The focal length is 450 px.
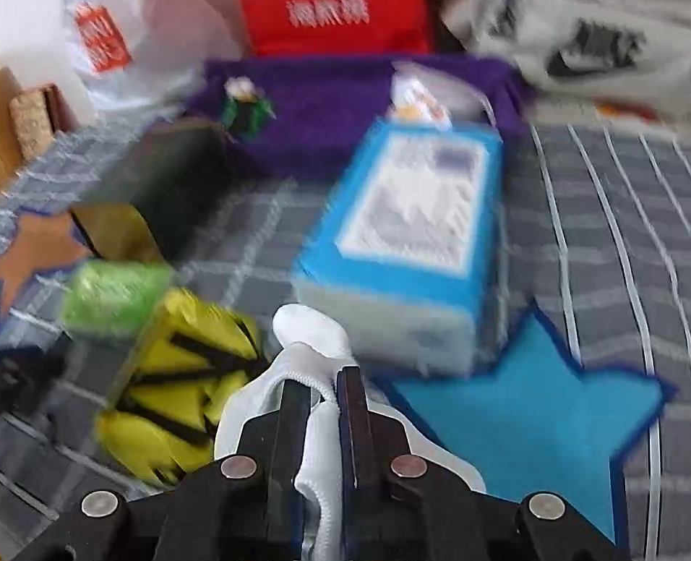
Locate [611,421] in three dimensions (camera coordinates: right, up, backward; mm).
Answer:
(132, -70, -184)

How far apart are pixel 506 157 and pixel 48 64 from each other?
92.8 centimetres

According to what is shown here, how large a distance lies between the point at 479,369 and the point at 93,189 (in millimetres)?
293

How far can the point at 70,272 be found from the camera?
0.32 m

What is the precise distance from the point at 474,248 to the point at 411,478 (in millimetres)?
154

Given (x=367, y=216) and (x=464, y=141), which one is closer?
(x=367, y=216)

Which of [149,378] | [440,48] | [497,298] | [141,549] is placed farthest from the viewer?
[440,48]

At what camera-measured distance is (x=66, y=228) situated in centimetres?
36.7

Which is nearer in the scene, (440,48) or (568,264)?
(568,264)

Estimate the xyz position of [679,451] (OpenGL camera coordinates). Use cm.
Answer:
(17.1, -8.8, -16.7)

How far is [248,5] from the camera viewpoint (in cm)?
46.7

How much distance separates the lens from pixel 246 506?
0.233 feet

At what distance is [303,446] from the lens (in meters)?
0.09

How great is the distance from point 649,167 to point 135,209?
0.43 m

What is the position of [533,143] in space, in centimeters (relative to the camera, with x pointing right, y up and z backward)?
(17.2, 12.3, -36.6)

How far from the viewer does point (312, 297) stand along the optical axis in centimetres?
21.7

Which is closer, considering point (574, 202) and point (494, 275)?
point (494, 275)

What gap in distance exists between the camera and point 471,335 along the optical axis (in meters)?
0.20

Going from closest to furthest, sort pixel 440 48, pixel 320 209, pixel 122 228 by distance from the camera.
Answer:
pixel 122 228 < pixel 320 209 < pixel 440 48

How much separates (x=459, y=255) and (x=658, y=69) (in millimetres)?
391

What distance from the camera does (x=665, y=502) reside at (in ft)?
0.50

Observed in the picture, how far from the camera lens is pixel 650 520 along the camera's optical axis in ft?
0.49

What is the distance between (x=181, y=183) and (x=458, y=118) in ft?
0.78
